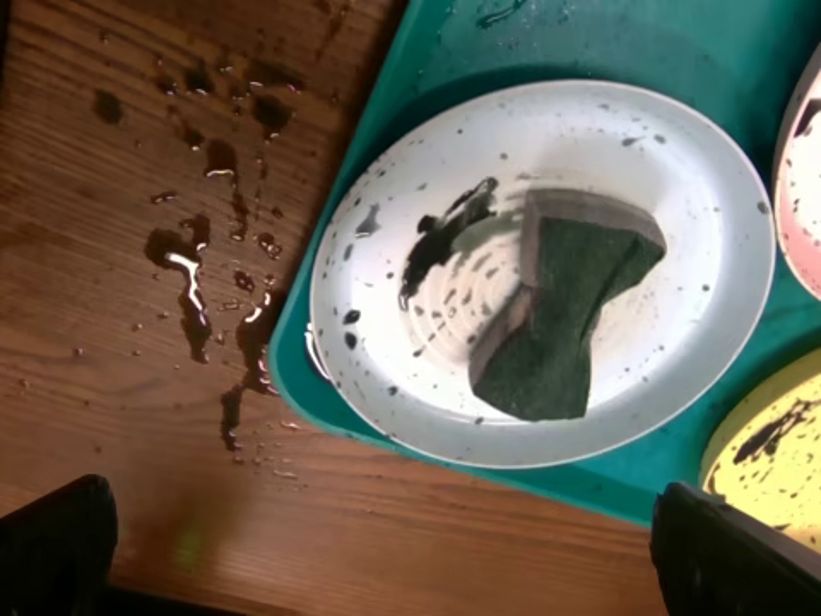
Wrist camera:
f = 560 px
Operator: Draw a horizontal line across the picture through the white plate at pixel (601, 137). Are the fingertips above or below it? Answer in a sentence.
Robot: The fingertips appear below the white plate at pixel (601, 137) in the picture.
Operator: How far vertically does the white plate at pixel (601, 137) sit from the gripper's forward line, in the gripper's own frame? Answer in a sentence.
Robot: Seen from the wrist camera, the white plate at pixel (601, 137) sits off the gripper axis vertically, at 38 mm up.
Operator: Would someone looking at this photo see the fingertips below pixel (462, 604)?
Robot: Nope.
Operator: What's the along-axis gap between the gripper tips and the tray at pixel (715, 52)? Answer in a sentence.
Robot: Measured along the approach axis, the fingertips are short of the tray at pixel (715, 52) by 141 mm.
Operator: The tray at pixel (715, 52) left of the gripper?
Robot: nope
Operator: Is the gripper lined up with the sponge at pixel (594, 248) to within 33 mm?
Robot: nope
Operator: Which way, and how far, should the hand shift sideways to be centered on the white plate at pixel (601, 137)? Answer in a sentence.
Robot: The lateral offset of the white plate at pixel (601, 137) from the gripper fingertips is 82 mm right.
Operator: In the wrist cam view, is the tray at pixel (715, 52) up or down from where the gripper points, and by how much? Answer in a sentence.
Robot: In the gripper's frame, the tray at pixel (715, 52) sits relative to its pointing line, up or down, at 68 mm up.
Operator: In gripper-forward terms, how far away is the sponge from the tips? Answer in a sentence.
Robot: The gripper's remaining advance to be level with the sponge is 119 mm.
